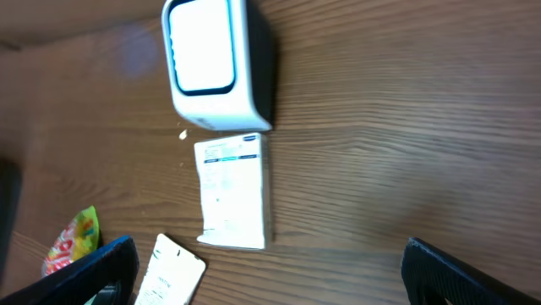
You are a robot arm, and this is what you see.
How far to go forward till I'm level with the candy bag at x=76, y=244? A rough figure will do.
Roughly 21 cm ahead of the tips.
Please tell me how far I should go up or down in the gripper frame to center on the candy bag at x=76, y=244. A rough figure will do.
Shift 20 cm down.
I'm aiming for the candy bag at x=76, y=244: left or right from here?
Left, judging by the image.
